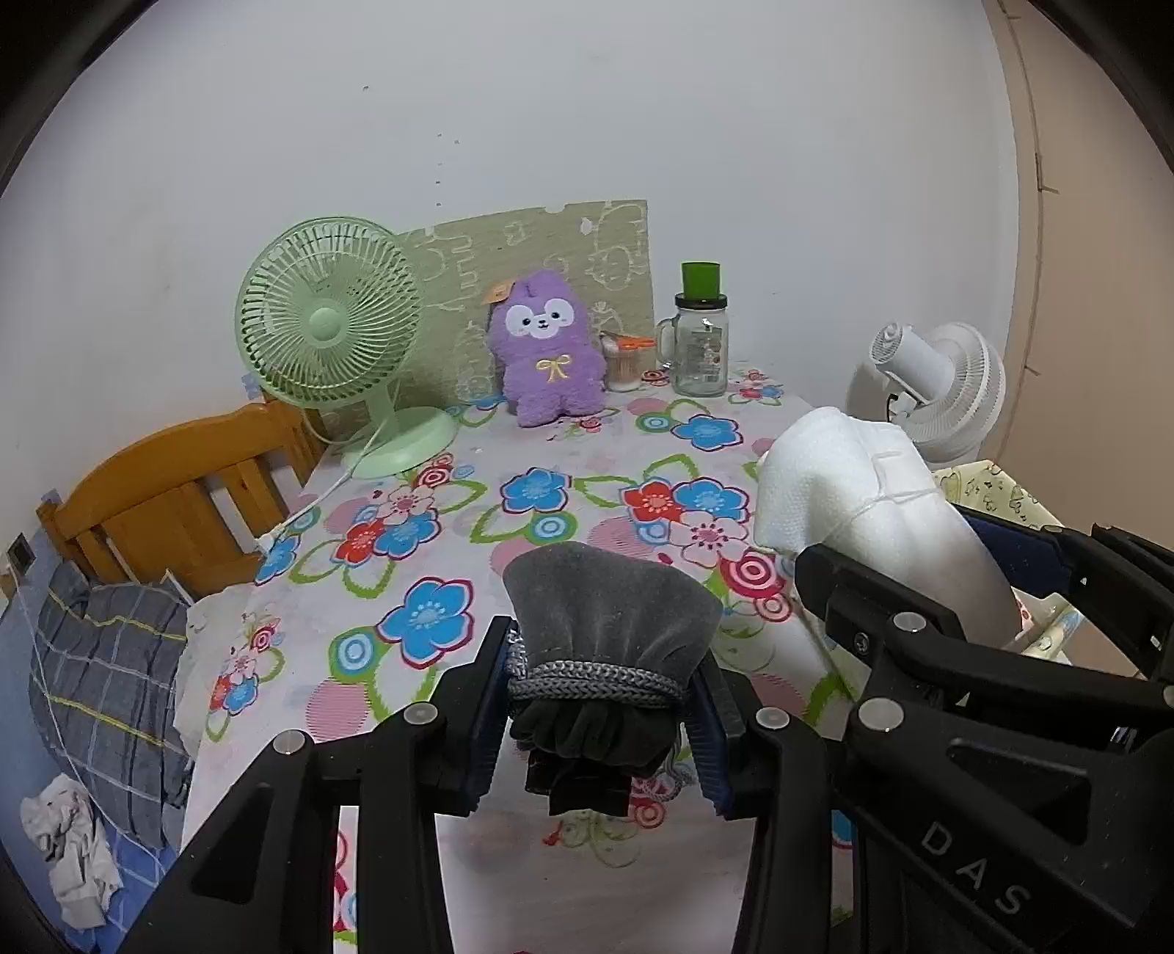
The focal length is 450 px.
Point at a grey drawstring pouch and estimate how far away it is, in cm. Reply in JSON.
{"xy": [609, 643], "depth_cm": 9.1}
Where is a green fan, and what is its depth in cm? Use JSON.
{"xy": [328, 306], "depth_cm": 35.5}
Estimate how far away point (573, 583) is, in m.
0.101
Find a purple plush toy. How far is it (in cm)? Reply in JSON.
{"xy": [540, 336], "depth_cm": 54.4}
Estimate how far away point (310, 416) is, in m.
0.596
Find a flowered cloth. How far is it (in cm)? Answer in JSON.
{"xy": [385, 591], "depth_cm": 35.9}
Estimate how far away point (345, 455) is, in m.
0.544
